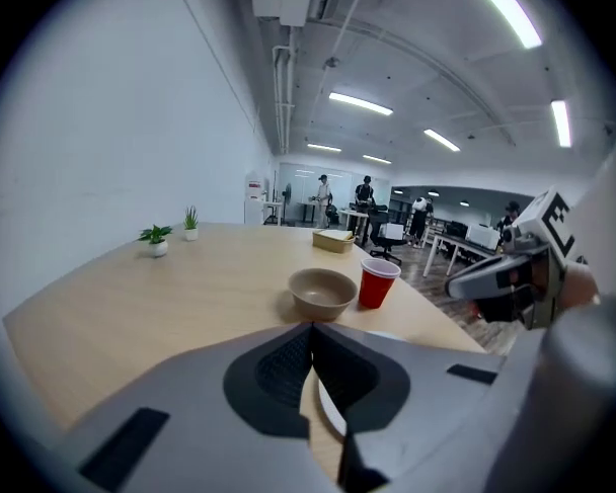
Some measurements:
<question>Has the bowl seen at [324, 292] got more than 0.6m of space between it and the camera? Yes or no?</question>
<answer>no</answer>
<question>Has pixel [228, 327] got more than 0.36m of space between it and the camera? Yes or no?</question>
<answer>no</answer>
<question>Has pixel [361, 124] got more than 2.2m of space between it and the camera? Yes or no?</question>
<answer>yes</answer>
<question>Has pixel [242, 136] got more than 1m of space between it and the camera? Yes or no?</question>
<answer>yes</answer>
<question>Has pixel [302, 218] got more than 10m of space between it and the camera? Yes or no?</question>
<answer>no</answer>
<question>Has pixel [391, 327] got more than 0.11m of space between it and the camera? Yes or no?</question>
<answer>yes</answer>
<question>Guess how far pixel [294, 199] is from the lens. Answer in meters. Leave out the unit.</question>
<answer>5.13</answer>
